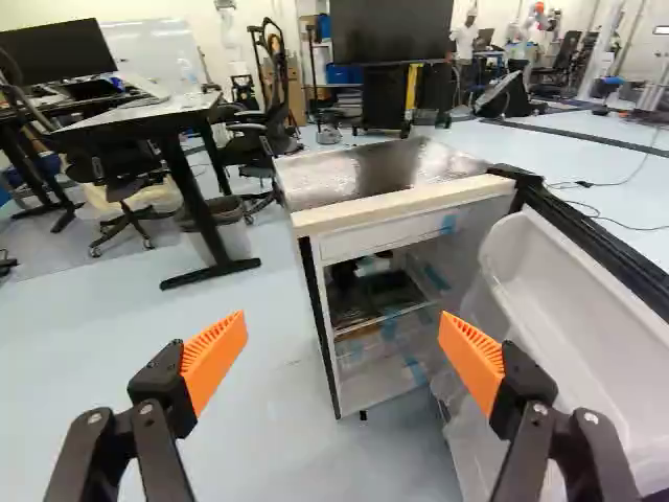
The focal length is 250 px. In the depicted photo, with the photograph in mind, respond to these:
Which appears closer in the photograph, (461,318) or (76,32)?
(461,318)

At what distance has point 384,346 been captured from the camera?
2.997 feet

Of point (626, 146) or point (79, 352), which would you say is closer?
point (79, 352)

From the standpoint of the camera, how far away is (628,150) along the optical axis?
297.4 centimetres

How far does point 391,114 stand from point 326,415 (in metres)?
4.17

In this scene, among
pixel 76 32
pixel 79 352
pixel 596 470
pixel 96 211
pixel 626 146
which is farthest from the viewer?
pixel 626 146

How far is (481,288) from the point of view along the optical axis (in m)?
0.58

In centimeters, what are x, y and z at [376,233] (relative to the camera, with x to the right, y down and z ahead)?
(6.9, -6.0, 53.8)

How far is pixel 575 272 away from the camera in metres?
0.37

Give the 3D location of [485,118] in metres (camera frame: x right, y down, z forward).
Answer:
(2.607, -2.644, 4.577)

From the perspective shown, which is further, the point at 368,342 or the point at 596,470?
the point at 368,342

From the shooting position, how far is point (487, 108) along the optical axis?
14.396ft

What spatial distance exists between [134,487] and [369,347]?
0.86 metres

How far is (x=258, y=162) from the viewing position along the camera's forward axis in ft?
5.49

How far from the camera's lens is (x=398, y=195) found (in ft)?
1.47

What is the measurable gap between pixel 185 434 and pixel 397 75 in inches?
173.14

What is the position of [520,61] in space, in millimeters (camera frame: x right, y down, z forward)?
(2953, -3376, 4094)

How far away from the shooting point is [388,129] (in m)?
4.03

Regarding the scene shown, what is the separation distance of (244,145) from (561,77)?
7876mm

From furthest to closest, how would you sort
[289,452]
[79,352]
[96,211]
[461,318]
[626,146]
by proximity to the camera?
[626,146] → [96,211] → [79,352] → [289,452] → [461,318]

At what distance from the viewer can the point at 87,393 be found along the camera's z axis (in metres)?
0.99

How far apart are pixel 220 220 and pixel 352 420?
1150 millimetres

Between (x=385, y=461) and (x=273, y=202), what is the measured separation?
6.619ft
